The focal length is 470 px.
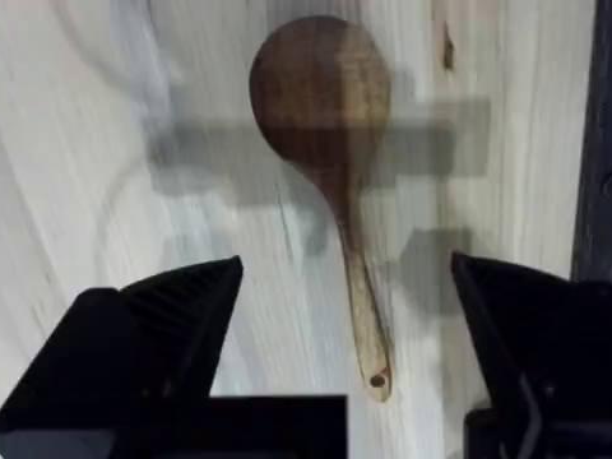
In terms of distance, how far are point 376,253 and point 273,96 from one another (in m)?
0.108

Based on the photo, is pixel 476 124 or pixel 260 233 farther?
pixel 260 233

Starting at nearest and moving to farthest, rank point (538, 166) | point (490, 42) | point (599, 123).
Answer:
point (490, 42) → point (538, 166) → point (599, 123)

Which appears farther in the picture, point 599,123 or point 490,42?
point 599,123

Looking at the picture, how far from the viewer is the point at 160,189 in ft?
0.856

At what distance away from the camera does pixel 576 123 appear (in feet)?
0.807

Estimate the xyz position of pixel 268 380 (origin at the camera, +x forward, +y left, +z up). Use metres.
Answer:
(0.314, 0.025, -0.100)

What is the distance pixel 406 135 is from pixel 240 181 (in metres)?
0.094

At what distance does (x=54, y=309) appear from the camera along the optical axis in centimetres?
29.1

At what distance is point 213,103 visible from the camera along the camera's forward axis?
24.3 cm

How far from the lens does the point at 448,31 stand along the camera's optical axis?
22.8 centimetres

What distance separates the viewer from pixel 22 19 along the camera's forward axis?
0.228 metres

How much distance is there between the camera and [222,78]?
0.780 ft

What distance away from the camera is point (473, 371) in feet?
1.030

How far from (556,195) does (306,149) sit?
0.148 meters

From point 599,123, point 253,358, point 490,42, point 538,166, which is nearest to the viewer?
point 490,42

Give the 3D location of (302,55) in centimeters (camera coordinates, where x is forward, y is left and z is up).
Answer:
(22.8, 0.1, 8.6)

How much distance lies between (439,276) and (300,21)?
166 mm

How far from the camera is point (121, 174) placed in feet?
0.845

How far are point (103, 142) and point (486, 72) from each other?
203 mm

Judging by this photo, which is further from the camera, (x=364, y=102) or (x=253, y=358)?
(x=253, y=358)

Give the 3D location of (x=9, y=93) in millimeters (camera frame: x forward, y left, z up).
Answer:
(241, 146, 68)

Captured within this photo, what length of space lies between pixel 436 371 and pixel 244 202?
6.84 inches
